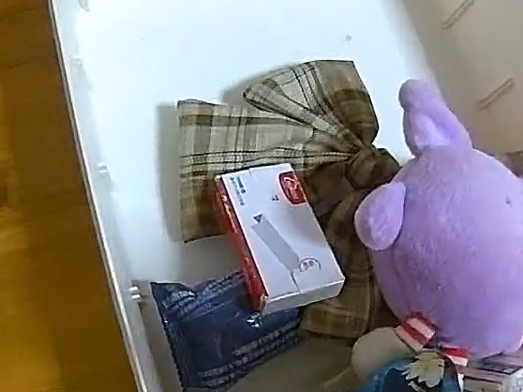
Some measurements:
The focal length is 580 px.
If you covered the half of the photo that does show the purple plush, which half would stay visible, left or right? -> left
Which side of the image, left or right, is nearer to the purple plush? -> right
